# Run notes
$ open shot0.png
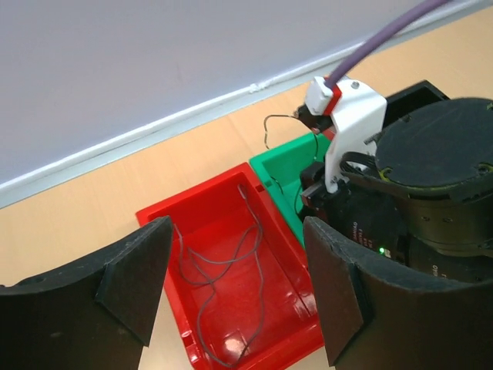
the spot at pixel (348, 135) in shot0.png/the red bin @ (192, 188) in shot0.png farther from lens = The red bin @ (192, 188) in shot0.png.
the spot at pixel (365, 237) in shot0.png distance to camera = 21 cm.
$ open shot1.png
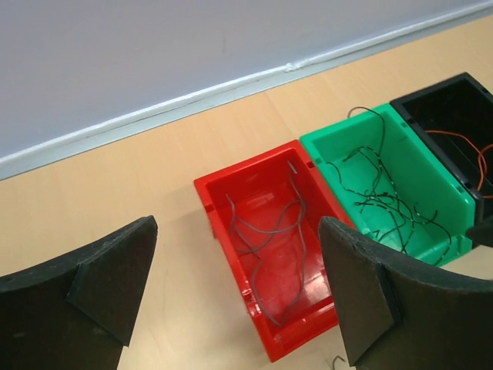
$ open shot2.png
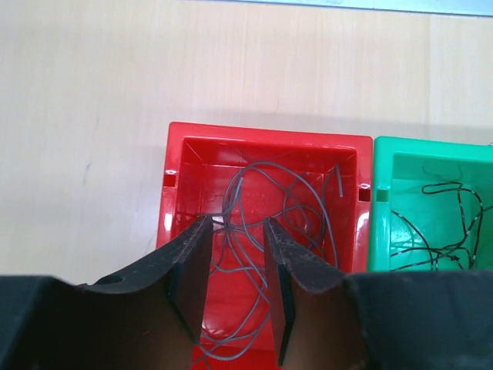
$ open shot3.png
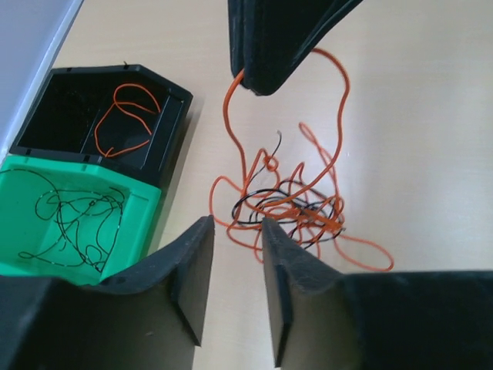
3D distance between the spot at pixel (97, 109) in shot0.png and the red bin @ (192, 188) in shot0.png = 20 cm.
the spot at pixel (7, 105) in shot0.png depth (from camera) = 34 cm.
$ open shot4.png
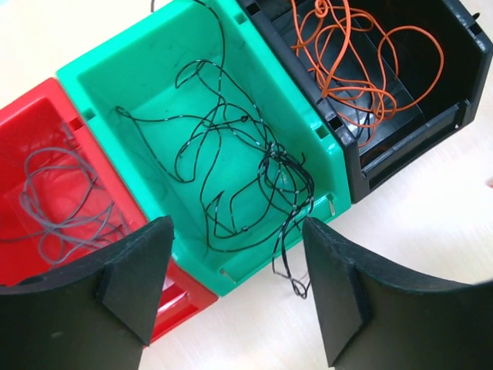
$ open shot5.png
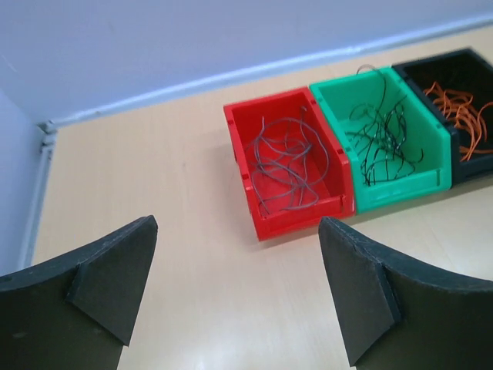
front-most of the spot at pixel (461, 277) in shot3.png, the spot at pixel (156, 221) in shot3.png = The spot at pixel (461, 277) in shot3.png.
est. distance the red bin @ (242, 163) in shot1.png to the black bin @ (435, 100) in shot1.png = 27 cm.
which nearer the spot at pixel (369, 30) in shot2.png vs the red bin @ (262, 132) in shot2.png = The red bin @ (262, 132) in shot2.png.
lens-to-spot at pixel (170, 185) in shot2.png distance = 17 cm.
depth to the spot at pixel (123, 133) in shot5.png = 52 cm.
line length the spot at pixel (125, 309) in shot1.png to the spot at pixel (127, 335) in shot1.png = 1 cm.
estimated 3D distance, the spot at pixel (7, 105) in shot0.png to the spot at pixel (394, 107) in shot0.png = 44 cm.
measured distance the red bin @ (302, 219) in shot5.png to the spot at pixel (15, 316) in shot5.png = 31 cm.
